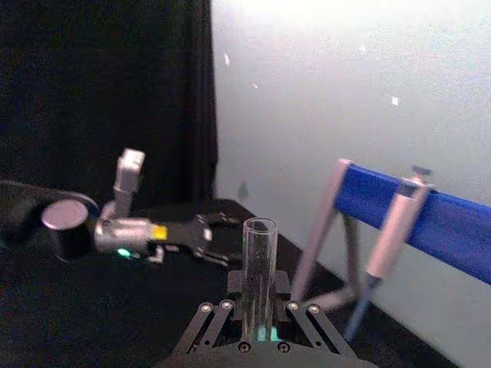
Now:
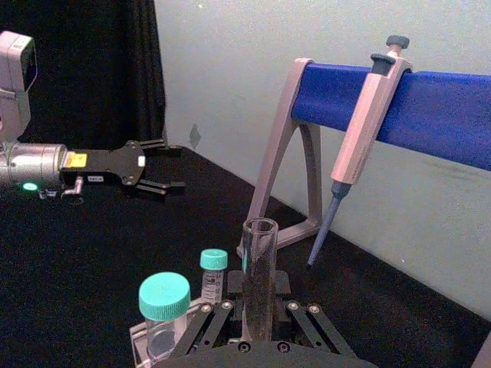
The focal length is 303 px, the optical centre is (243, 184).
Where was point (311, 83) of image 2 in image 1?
[351, 182]
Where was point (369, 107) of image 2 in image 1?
[398, 220]
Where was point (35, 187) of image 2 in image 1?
[127, 253]
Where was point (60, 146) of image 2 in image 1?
[146, 220]
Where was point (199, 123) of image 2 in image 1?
[248, 181]
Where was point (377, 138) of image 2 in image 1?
[406, 241]
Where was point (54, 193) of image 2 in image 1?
[137, 255]
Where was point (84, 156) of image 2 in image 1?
[165, 229]
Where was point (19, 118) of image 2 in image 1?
[128, 204]
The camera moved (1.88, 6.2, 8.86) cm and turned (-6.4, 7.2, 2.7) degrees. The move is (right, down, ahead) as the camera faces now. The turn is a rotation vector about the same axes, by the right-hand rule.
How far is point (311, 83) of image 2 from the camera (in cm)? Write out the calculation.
Same point in image 1: (351, 182)
Lens distortion: small
With the camera's turn undone = (351, 182) rotated by (6.4, -7.2, -2.7) degrees = (309, 145)
Parallax in y = 145 - 83 = 62 px
Pixels from centre = 145 - 184 = -39 px
Depth = (focal length * move down - pixels from centre * move ahead) / parallax = (303 * 6.2 - (-39) * 8.86) / 62 = (1878.6 - (-345.54)) / 62 = 2224.14 / 62 = 35.9 cm
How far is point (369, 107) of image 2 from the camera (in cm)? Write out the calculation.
Same point in image 1: (398, 220)
Lens distortion: small
With the camera's turn undone = (398, 220) rotated by (6.4, -7.2, -2.7) degrees = (353, 179)
Parallax in y = 179 - 107 = 72 px
Pixels from centre = 179 - 184 = -5 px
Depth = (focal length * move down - pixels from centre * move ahead) / parallax = (303 * 6.2 - (-5) * 8.86) / 72 = (1878.6 - (-44.3)) / 72 = 1922.9 / 72 = 26.7 cm
